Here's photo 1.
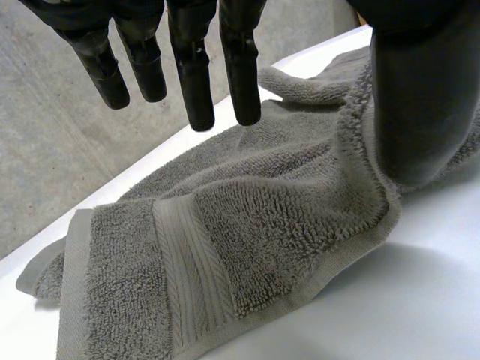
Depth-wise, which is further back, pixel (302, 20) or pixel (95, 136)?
Pixel (302, 20).
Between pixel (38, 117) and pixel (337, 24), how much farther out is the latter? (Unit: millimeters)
600 millimeters.
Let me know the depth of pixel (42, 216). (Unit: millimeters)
584 millimeters.
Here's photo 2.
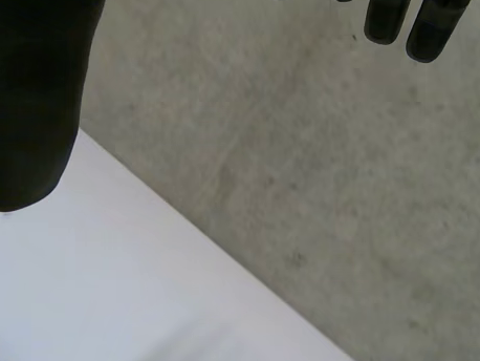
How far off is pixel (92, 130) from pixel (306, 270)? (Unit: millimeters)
493 millimeters.
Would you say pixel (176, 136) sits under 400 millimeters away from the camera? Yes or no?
No.
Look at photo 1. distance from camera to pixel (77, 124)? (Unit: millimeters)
620 millimeters.
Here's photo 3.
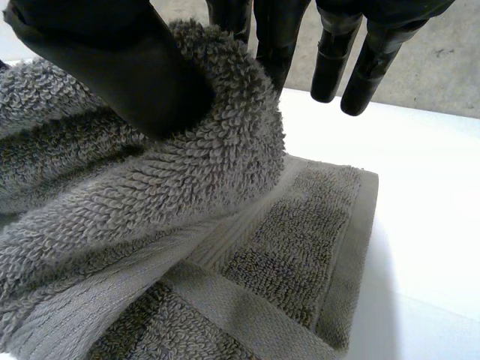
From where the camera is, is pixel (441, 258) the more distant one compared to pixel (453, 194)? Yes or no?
No.
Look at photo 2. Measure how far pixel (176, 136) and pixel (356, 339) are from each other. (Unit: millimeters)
462 millimeters.
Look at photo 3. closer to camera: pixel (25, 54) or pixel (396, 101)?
Pixel (396, 101).
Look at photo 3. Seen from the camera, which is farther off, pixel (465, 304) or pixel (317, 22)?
Pixel (317, 22).
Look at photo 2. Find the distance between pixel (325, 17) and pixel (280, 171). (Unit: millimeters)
266 millimeters.
